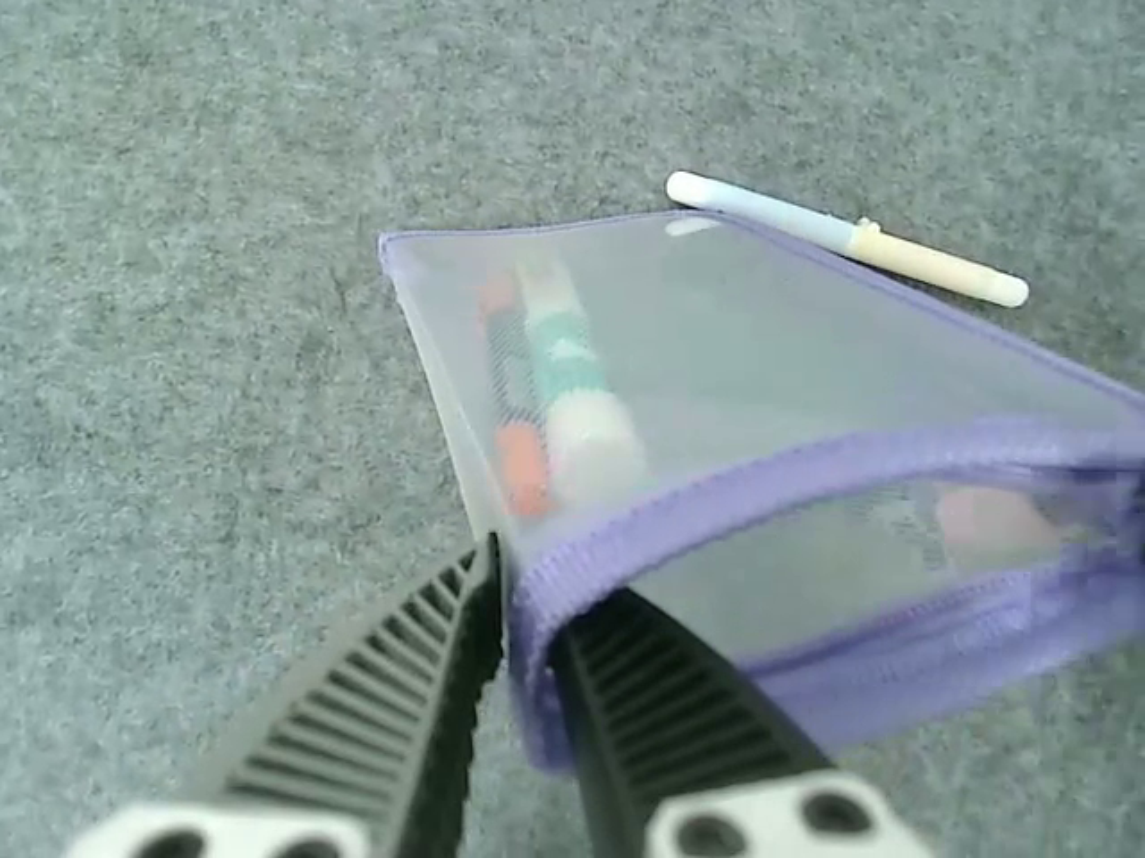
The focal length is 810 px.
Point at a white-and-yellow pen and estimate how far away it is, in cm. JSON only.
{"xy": [850, 238], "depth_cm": 30.2}
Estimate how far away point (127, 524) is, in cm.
27.0
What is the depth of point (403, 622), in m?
0.11
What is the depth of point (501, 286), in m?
0.24
